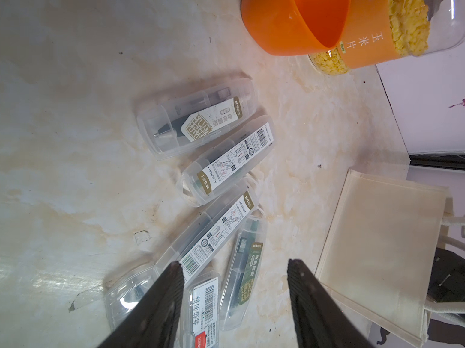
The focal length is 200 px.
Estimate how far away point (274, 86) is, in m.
0.28
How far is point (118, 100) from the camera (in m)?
0.17
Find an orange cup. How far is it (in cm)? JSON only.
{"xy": [294, 20], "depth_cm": 18.4}
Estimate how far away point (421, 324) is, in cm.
27.7
